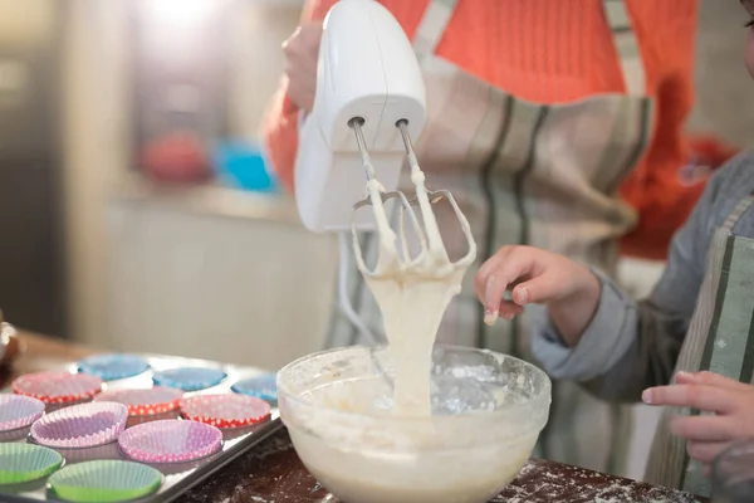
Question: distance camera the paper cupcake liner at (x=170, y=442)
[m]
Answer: 0.973 metres

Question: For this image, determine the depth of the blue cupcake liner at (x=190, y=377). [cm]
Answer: 111.0 centimetres

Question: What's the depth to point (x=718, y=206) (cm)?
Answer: 111.4 centimetres

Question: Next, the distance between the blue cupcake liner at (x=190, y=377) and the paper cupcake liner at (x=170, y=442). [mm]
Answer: 141 millimetres

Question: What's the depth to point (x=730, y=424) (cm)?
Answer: 87.9 centimetres

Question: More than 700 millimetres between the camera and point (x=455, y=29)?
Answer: yes

